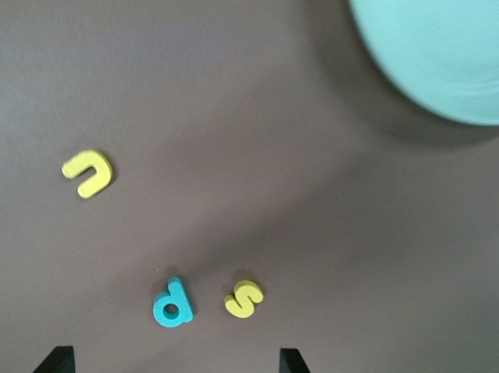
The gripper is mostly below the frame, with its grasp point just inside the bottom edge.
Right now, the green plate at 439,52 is 221 millimetres from the gripper tips.
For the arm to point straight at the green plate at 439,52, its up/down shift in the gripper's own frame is 153 millimetres up.
